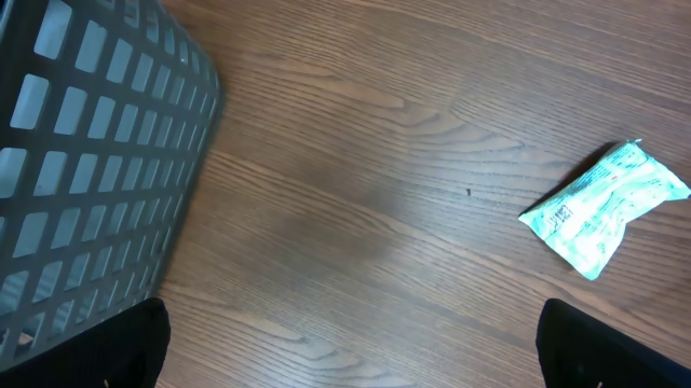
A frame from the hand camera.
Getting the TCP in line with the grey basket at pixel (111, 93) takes 5.8 inches to the left and 1.3 inches up.
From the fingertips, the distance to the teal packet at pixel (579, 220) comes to 13.1 inches.
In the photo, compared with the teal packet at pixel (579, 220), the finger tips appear lower.
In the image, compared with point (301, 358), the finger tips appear higher.
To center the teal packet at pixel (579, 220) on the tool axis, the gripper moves 8.9 inches to the right and 3.9 inches down.
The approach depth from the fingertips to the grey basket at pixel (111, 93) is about 6.0 inches.
